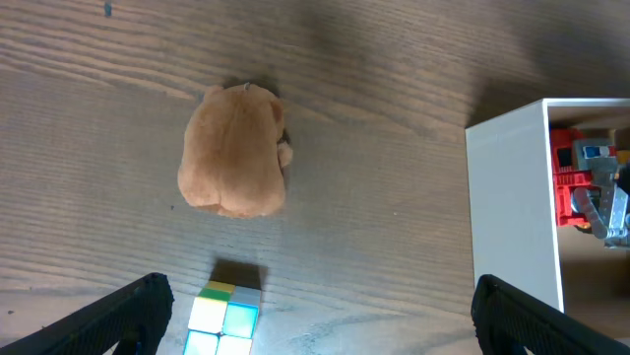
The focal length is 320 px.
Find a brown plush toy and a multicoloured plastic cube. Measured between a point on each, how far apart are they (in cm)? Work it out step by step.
Brown plush toy: at (237, 156), depth ≈ 22.7 cm
Multicoloured plastic cube: at (223, 315), depth ≈ 25.2 cm
Offset across the image ≈ 12.5 cm
Depth offset = 25.2 - 22.7 = 2.5 cm
Total distance = √(offset across the image² + depth offset²) = √(12.5² + 2.5²) = 12.7 cm
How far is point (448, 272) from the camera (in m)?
0.327
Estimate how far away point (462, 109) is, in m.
0.341
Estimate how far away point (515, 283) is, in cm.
26.9
